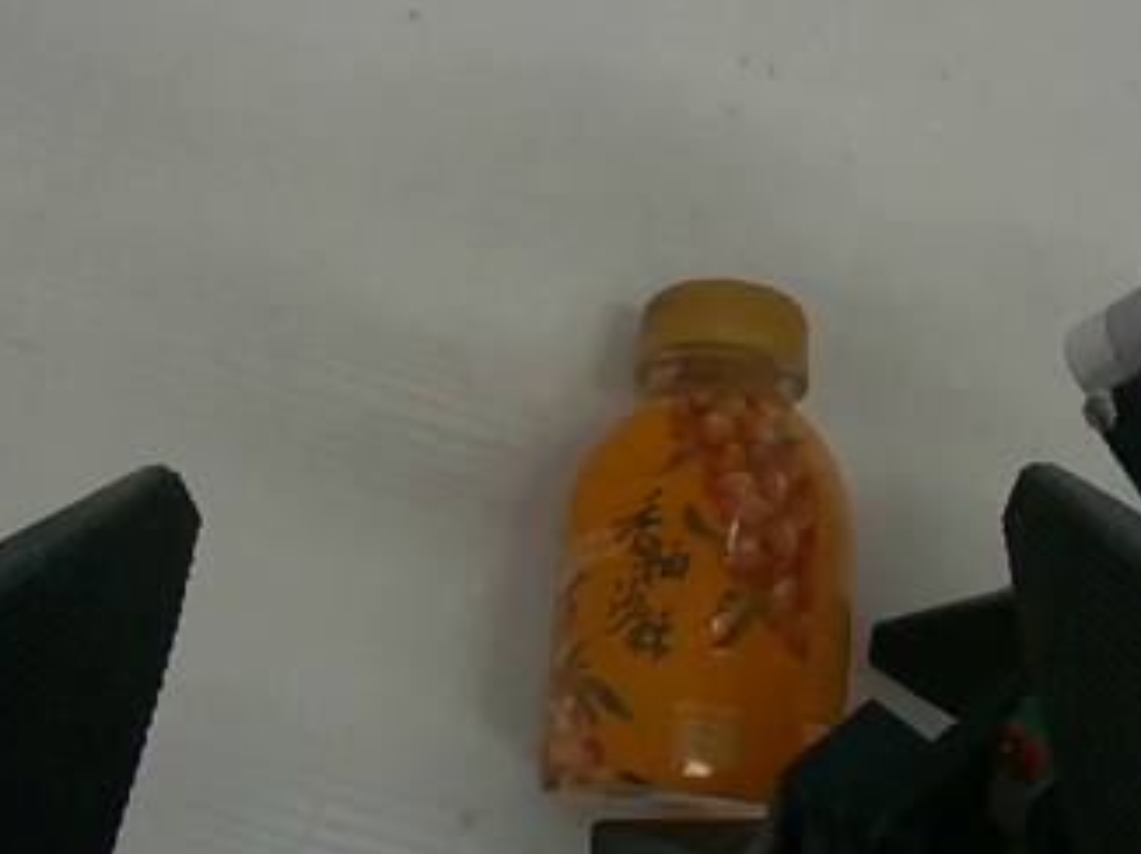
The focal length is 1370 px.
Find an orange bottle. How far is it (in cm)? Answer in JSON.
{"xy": [698, 673], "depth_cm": 27.9}
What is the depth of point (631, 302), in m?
0.339
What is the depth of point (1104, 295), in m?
0.386
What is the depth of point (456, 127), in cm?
32.9
